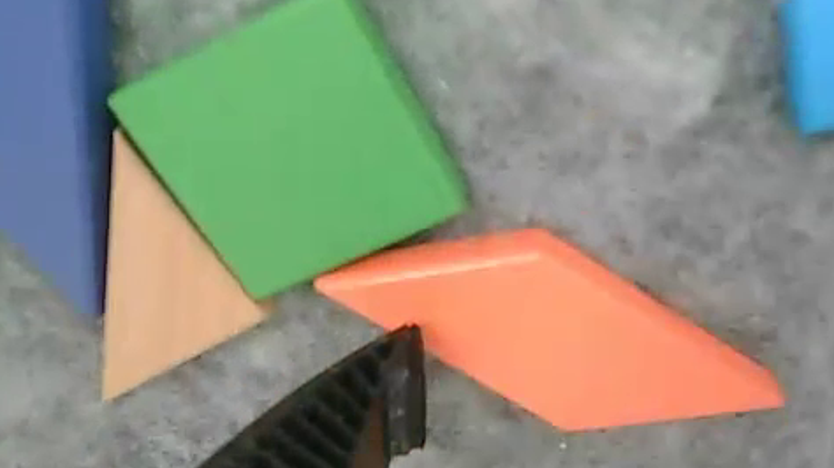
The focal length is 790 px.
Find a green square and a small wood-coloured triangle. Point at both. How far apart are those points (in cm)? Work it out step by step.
Green square: pixel (284, 141), depth: about 11.0 cm
Small wood-coloured triangle: pixel (160, 271), depth: about 11.9 cm
Offset across the image: about 2.8 cm
Depth offset = 11.9 - 11.0 = 0.9 cm
Distance = sqrt(offset across the image^2 + depth offset^2) = sqrt(2.8^2 + 0.9^2) = 2.9 cm
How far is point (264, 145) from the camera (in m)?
0.110
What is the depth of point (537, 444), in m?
0.146
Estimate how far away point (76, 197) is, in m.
0.113
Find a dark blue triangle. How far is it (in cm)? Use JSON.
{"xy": [13, 71], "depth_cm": 10.5}
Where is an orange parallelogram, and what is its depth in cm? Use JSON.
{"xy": [556, 324], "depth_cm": 12.4}
